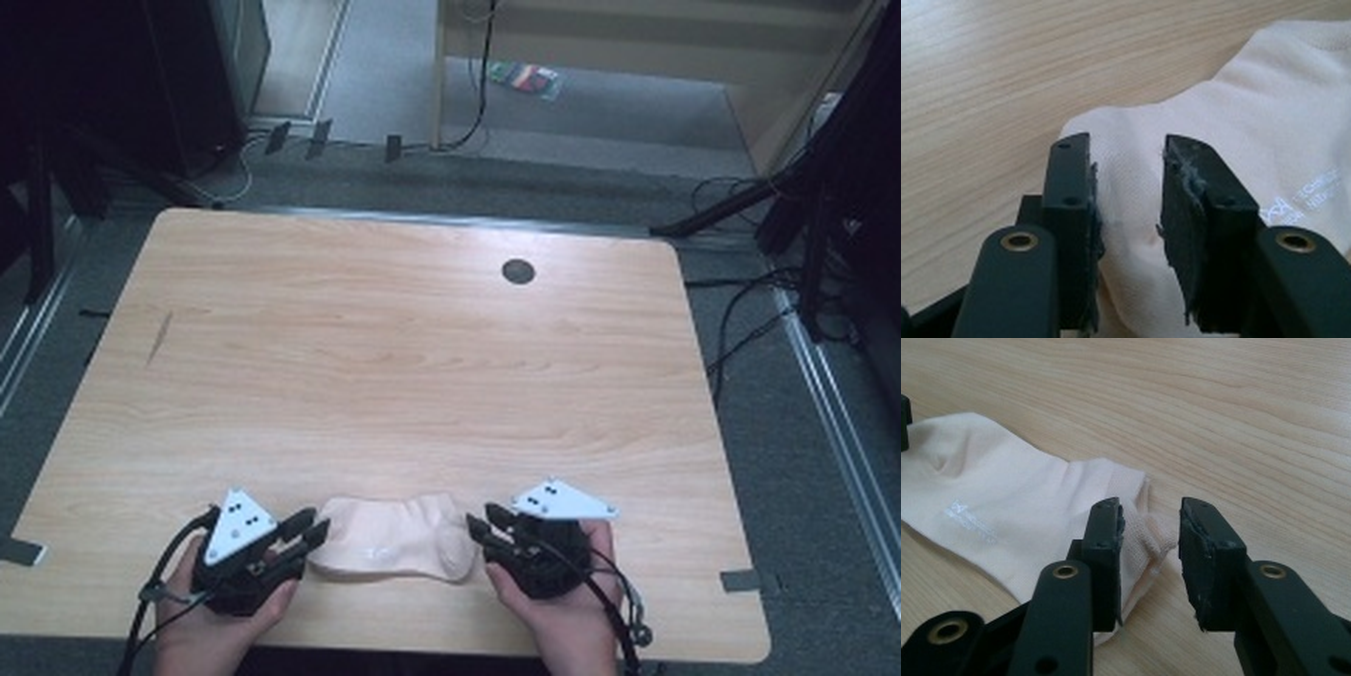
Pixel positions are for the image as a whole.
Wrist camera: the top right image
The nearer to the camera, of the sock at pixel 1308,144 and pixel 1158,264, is pixel 1158,264.
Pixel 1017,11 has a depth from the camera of 19.8 cm.
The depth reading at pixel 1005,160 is 15.2 cm.
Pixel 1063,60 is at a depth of 18.6 cm.
